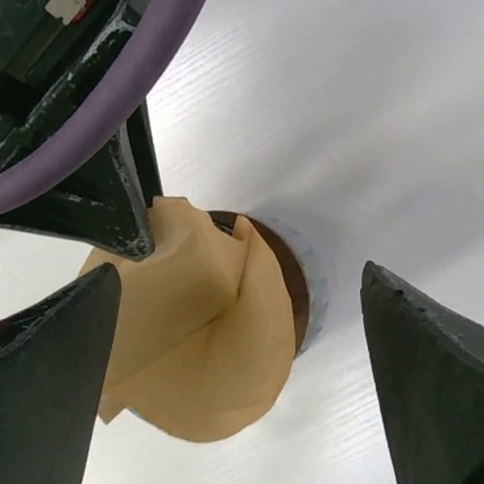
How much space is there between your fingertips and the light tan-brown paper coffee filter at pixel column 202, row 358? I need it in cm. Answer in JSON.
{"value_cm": 9.7}

